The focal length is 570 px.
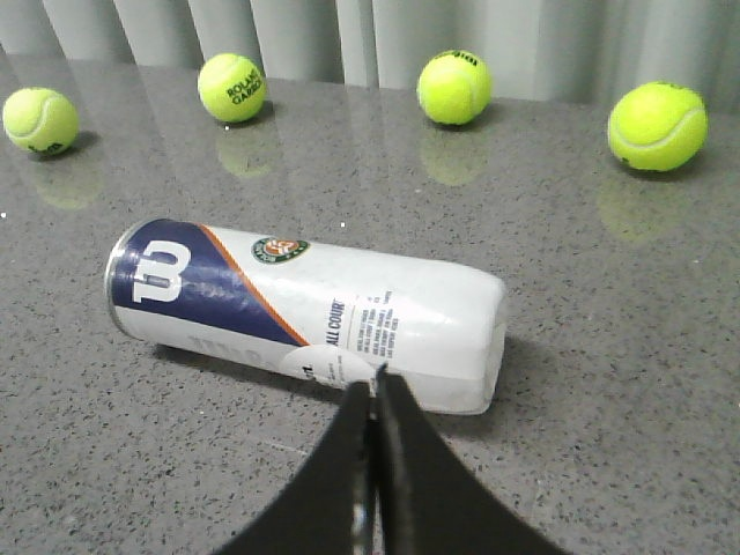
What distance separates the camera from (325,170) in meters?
0.51

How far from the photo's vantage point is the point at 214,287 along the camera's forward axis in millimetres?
287

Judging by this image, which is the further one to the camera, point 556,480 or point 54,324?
point 54,324

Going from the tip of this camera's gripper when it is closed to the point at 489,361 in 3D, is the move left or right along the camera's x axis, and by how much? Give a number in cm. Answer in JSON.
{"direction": "right", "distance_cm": 5.2}

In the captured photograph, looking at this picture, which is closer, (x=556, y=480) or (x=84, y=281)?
(x=556, y=480)

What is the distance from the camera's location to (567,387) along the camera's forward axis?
11.75 inches

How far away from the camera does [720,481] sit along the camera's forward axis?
252 mm

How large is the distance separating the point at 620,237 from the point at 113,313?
32.7cm

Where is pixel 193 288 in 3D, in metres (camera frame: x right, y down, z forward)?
(-0.088, 0.012, 0.291)

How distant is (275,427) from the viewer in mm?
296

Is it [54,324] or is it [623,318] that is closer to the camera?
[623,318]

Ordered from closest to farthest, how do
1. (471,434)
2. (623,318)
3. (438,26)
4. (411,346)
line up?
(411,346) < (471,434) < (623,318) < (438,26)

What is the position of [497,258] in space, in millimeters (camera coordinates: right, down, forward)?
(90, -4, 390)

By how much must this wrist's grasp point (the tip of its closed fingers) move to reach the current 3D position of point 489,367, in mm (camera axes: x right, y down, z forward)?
(53, 15, 142)

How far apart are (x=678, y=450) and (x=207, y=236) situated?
254mm

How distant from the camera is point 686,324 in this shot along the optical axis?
1.070 ft

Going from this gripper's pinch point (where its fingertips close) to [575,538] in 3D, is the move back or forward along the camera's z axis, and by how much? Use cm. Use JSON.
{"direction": "forward", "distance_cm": 12.2}

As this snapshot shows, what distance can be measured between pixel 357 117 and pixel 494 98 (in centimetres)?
14.4

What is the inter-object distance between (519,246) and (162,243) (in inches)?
9.25

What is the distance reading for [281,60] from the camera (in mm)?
697

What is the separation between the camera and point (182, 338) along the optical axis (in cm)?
30.2

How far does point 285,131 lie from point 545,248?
1.014 feet

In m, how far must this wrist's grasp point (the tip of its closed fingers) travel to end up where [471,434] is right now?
0.18

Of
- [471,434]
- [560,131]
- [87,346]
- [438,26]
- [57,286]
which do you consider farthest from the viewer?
[438,26]

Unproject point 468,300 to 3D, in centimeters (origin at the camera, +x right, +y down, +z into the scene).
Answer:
(4.6, 1.6, 25.7)

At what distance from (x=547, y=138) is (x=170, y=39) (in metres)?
0.54

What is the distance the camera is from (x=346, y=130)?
57.6 centimetres
